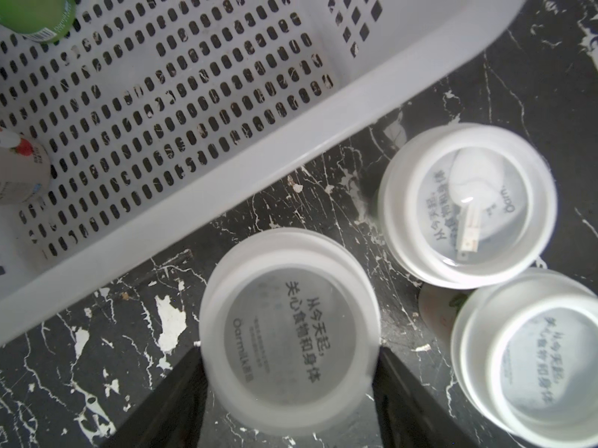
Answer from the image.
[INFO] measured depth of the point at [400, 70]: 80mm.
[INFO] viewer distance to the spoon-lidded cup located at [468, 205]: 117mm.
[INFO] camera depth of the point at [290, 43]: 176mm.
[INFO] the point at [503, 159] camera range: 111mm.
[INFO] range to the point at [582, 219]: 186mm.
